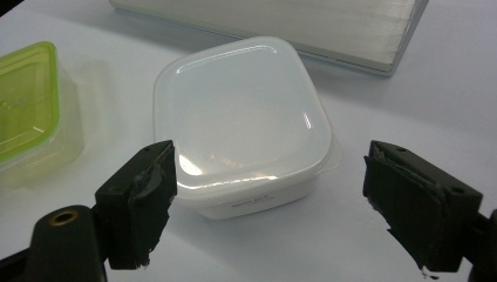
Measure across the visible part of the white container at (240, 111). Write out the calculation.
Physical size ≈ 13.2 cm
Edges: (215, 47), (268, 208)
Size in pixels = √((268 − 215)² + (208 − 47)²) = 169 px
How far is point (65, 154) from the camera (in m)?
0.259
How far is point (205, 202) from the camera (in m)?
0.148
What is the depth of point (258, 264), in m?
0.183
